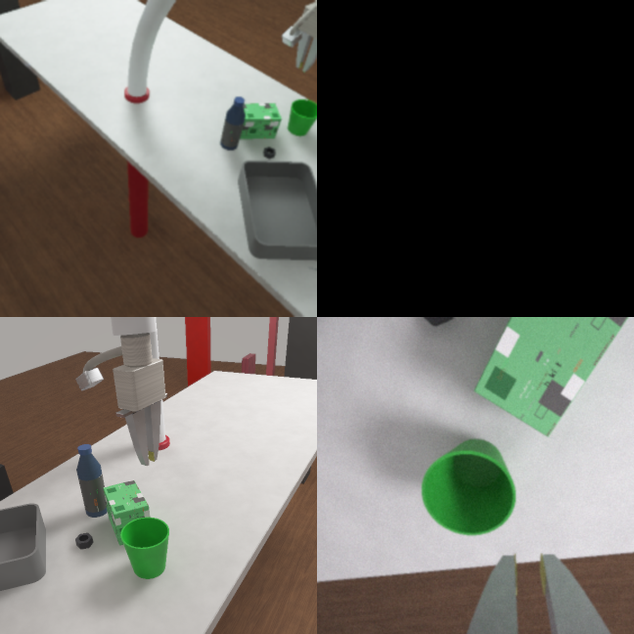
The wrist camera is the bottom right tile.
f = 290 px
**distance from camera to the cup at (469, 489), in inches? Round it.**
roughly 14 inches

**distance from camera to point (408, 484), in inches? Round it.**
roughly 15 inches

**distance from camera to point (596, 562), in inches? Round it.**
roughly 57 inches

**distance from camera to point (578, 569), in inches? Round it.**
roughly 58 inches

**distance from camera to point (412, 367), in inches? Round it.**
roughly 13 inches

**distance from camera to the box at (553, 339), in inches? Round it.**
roughly 9 inches

